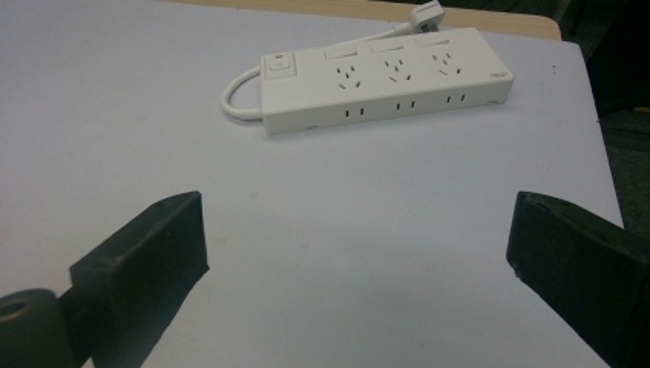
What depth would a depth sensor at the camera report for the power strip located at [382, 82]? 281 mm
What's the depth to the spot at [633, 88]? 944 mm
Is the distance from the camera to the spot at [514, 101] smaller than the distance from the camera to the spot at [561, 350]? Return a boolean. false
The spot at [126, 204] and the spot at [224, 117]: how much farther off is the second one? 54 mm
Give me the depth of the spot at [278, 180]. 256 mm
